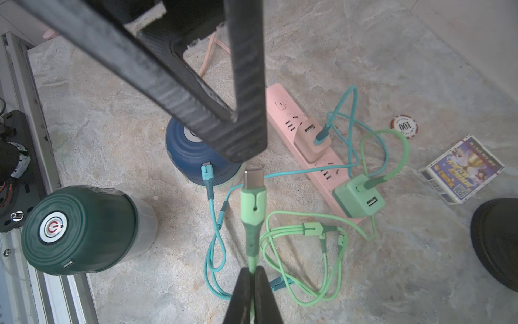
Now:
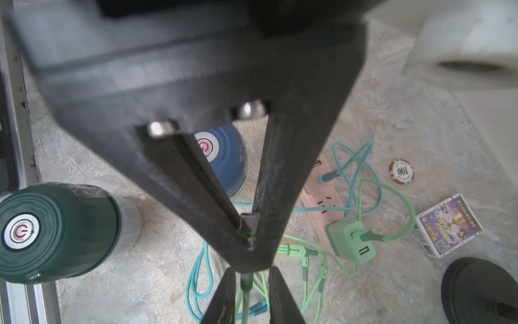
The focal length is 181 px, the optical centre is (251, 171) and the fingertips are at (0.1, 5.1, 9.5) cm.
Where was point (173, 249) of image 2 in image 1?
[190, 240]
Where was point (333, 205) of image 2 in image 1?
[334, 165]
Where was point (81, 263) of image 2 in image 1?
[107, 252]
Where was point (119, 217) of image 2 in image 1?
[135, 211]
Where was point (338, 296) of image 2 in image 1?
[359, 261]
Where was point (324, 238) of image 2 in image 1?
[333, 202]
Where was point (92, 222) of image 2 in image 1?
[111, 213]
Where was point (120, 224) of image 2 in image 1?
[137, 218]
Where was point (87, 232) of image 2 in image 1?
[108, 223]
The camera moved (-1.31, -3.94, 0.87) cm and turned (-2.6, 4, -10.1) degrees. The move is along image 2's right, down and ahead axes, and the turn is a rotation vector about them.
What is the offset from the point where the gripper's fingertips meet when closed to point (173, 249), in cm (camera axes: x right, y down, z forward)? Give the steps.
Same point in image 1: (190, 240)
Lens distortion: small
With the camera's turn undone = (190, 240) rotated by (2.6, -4, 10.1) degrees = (166, 220)
Shift in y = 220 - 249 = -29 px
Pixels from centre = 220 - 171 = 49 px
Depth = (focal length · move down - pixels from centre · move ahead) / shift = (181 · (-3.94) - 49 · 0.87) / (-29) = (-713.14 - 42.63) / (-29) = -755.77 / (-29) = 26.1 cm
Right of the camera ≈ -11.1 cm
Down from the camera ≈ 10.4 cm
Offset = (right, down, depth) - fingertips = (-11.1, 10.4, 26.1) - (0.1, 5.1, 9.5) = (-11.2, 5.3, 16.6) cm
Between the fingers? no
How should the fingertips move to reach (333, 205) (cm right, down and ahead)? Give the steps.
Same point in image 1: (334, 165)
Lens distortion: small, but non-square pixels can throw off triangulation
Depth by eye ≈ 26.9 cm
Right of the camera ≈ 12.3 cm
Down from the camera ≈ 4.7 cm
Offset = (right, down, depth) - fingertips = (12.3, 4.7, 26.9) - (0.1, 5.1, 9.5) = (12.2, -0.4, 17.4) cm
Between the fingers? no
